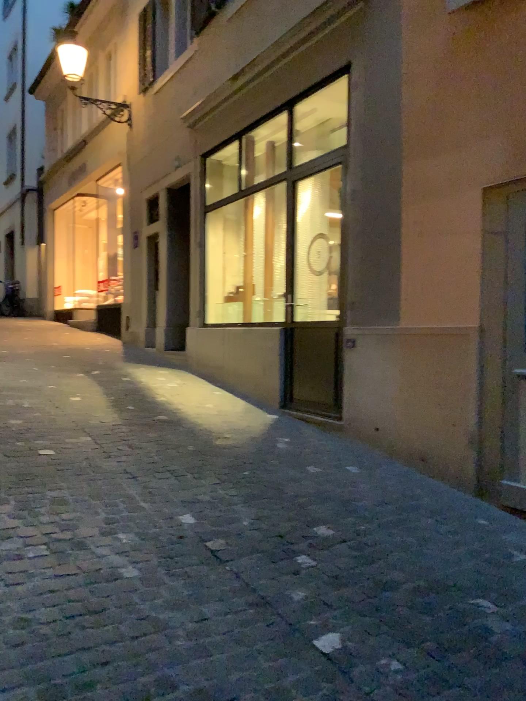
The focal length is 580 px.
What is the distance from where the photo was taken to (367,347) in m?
4.70

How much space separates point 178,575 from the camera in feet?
8.65

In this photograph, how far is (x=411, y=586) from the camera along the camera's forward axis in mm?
2664

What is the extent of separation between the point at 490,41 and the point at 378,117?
1075 millimetres

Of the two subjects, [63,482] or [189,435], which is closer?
[63,482]

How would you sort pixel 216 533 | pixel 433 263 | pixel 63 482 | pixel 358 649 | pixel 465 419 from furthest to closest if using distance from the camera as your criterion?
pixel 433 263 > pixel 465 419 > pixel 63 482 > pixel 216 533 > pixel 358 649

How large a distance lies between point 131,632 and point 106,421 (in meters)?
2.95

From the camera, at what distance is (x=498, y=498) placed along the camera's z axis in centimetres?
361

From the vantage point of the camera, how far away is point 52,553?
2.69 metres

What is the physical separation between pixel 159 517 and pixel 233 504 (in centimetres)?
47

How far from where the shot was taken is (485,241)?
366 centimetres

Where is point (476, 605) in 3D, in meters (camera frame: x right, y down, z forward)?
(0.94, 1.15, 2.54)

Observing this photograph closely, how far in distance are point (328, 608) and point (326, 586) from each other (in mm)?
168

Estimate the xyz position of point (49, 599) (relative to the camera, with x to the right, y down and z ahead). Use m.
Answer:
(-0.85, 1.03, 2.31)

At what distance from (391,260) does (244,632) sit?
9.87ft

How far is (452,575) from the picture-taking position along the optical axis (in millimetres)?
2771

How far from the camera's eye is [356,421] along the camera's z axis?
4.83 m

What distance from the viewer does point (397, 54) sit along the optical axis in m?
4.42

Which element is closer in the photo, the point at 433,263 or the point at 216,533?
the point at 216,533

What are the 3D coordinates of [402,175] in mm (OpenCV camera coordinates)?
(1053, -1254, 4336)

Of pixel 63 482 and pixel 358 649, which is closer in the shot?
pixel 358 649

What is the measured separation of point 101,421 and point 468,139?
3.57 metres

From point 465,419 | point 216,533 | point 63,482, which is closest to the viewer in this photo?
point 216,533
